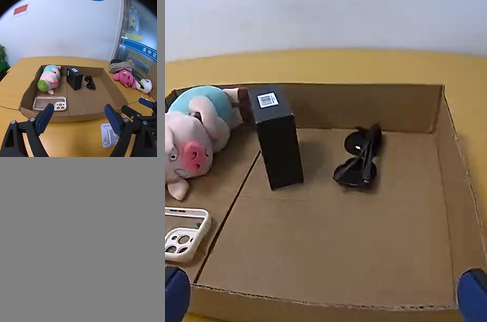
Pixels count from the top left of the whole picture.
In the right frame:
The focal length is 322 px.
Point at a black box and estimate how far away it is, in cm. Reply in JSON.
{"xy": [279, 143], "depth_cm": 36.4}
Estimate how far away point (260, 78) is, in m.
0.736
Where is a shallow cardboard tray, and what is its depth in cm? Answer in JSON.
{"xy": [466, 191], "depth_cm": 27.4}
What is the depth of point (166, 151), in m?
0.360
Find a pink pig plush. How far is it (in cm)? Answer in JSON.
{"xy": [187, 140], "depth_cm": 37.4}
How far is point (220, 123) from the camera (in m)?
0.429
